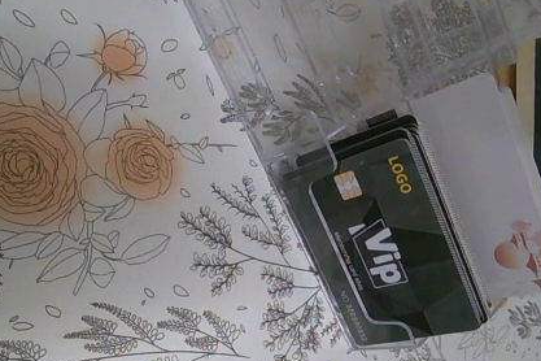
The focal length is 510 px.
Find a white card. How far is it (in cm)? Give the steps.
Pixel: (493, 164)
Edges: (453, 84), (536, 293)
Span in the image = sqrt((536 - 453)**2 + (293 - 84)**2) = 225 px
Actual span ~ 9.2 cm
Distance from the camera = focal length * actual span / span in the image = 510 * 9.2 / 225 = 20.9 cm
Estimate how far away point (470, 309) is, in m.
0.203
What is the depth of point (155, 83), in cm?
18.8
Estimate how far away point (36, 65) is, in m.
0.163
